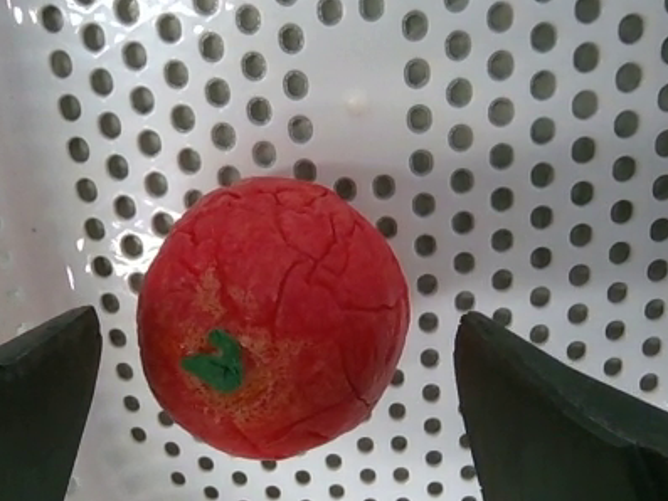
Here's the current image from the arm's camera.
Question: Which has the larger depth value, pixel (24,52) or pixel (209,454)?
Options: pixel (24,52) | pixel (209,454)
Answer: pixel (209,454)

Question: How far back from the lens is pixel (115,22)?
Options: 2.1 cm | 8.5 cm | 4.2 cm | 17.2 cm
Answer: 17.2 cm

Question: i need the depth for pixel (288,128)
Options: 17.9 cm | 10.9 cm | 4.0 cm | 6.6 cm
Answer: 17.9 cm

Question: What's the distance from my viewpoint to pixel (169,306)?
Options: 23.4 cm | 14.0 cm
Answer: 14.0 cm

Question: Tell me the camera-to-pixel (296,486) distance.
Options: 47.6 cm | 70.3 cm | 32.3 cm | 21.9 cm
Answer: 21.9 cm

